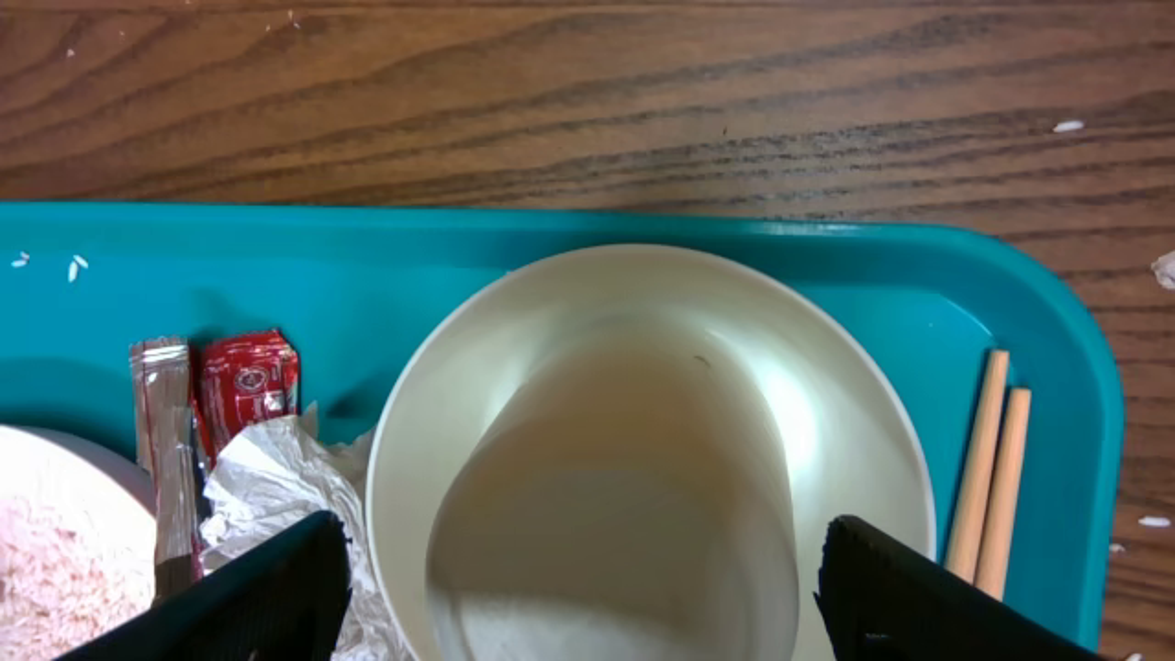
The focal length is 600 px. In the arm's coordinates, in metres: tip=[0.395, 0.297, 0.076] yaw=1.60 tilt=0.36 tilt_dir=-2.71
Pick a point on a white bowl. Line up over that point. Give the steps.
White bowl: pixel (641, 458)
Spot straight below the gripper: (581, 546)
Offset right in the picture ≈ 0.010 m
Offset up in the picture ≈ 0.018 m
Picture right, in the arm's axes = (cos(yaw), sin(yaw)) = (cos(1.60), sin(1.60)) = (-0.029, 1.000)
Picture up, in the arm's axes = (-sin(yaw), cos(yaw)) = (-1.000, -0.029)
Move = offset right × picture right + offset up × picture up = 0.010 × (-0.029, 1.000) + 0.018 × (-1.000, -0.029) = (-0.018, 0.009) m
Target = tip + move = (0.395, 0.297) + (-0.018, 0.009) = (0.377, 0.306) m
Length of the move = √((-0.018)² + 0.009²) = 0.02012 m
Lined up to begin with (within 0.02 m)? 0.02012 ≥ 0.02, so no
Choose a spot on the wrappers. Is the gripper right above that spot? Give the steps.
Wrappers: pixel (276, 487)
Spot straight below the gripper: (581, 546)
Offset right in the picture ≈ -0.075 m
Offset up in the picture ≈ -0.007 m (measured parallel to the ground, though from here the point appears above the landing spot)
Picture right, in the arm's axes = (cos(yaw), sin(yaw)) = (cos(1.60), sin(1.60)) = (-0.029, 1.000)
Picture up, in the arm's axes = (-sin(yaw), cos(yaw)) = (-1.000, -0.029)
Move = offset right × picture right + offset up × picture up = -0.075 × (-0.029, 1.000) + (-0.007) × (-1.000, -0.029) = (0.009, -0.075) m
Target = tip + move = (0.395, 0.297) + (0.009, -0.075) = (0.404, 0.222) m
Length of the move = √(0.009² + (-0.075)²) = 0.076 m
Lined up (within 0.02 m)? 0.076 ≥ 0.02, so no
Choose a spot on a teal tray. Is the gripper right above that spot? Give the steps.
Teal tray: pixel (368, 257)
Spot straight below the gripper: (581, 546)
Offset right in the picture ≈ -0.078 m
Offset up in the picture ≈ 0.046 m
Picture right, in the arm's axes = (cos(yaw), sin(yaw)) = (cos(1.60), sin(1.60)) = (-0.029, 1.000)
Picture up, in the arm's axes = (-sin(yaw), cos(yaw)) = (-1.000, -0.029)
Move = offset right × picture right + offset up × picture up = -0.078 × (-0.029, 1.000) + 0.046 × (-1.000, -0.029) = (-0.044, -0.079) m
Target = tip + move = (0.395, 0.297) + (-0.044, -0.079) = (0.351, 0.218) m
Length of the move = √((-0.044)² + (-0.079)²) = 0.090 m
Lined up (within 0.02 m)? 0.090 ≥ 0.02, so no
